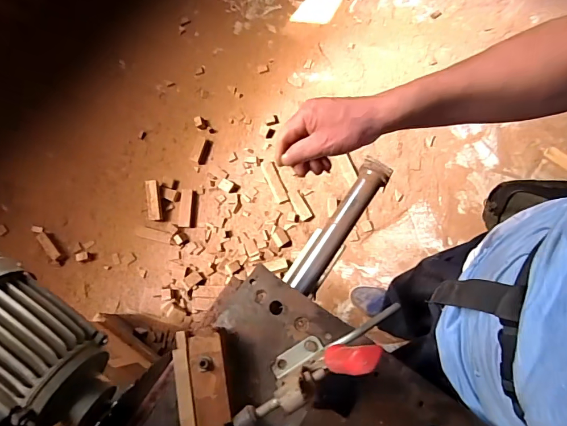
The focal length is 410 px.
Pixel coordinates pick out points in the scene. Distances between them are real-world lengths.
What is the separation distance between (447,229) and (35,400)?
4.025 feet

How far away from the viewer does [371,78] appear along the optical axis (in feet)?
4.950

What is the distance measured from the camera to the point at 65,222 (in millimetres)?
1366

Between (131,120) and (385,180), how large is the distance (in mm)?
1112

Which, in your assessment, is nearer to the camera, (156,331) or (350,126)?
(350,126)

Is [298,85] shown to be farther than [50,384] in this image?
Yes

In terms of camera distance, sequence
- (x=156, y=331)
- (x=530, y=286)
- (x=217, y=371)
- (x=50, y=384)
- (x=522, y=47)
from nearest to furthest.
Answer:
(x=530, y=286) → (x=522, y=47) → (x=217, y=371) → (x=50, y=384) → (x=156, y=331)

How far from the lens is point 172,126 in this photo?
146.6 centimetres

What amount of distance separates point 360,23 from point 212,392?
4.922 ft

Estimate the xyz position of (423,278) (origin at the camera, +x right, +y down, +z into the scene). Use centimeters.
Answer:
(24.8, 11.5, 72.2)

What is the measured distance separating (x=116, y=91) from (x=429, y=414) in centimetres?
145.4

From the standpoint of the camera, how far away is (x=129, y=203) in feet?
4.558

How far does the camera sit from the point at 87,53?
5.219ft

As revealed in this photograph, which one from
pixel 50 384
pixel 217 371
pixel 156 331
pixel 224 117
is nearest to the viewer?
pixel 217 371

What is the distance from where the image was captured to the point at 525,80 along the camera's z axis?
0.404 meters

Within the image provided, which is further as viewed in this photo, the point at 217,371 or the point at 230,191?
the point at 230,191

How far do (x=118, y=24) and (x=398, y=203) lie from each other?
4.248 feet

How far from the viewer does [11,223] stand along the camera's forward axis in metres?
1.359

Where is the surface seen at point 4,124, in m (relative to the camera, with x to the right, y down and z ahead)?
(-0.984, -0.311, 1.445)

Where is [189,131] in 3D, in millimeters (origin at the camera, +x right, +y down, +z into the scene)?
(-334, -288, 1460)

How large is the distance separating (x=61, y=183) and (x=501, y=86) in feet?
4.585

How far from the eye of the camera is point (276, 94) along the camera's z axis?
151.3cm

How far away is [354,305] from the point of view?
4.254ft
